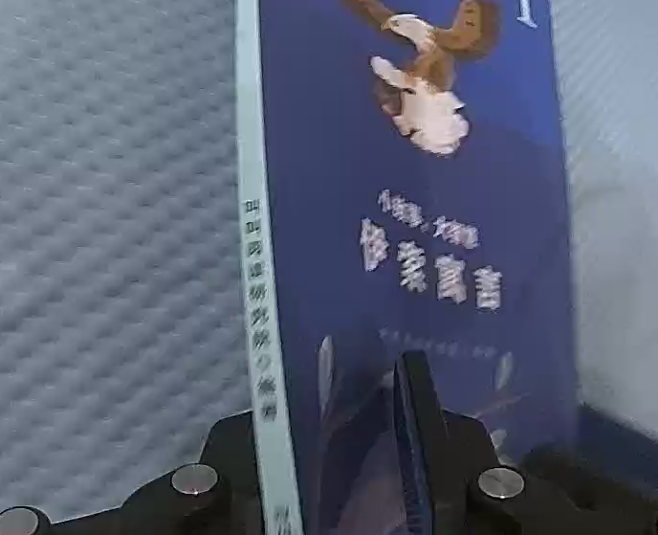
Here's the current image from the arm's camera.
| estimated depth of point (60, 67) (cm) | 12.3 |
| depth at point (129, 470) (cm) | 12.0 |
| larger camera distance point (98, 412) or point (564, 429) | point (564, 429) |
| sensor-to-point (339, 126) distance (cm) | 13.7 |
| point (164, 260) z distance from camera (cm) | 13.3 |
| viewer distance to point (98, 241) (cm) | 12.4 |
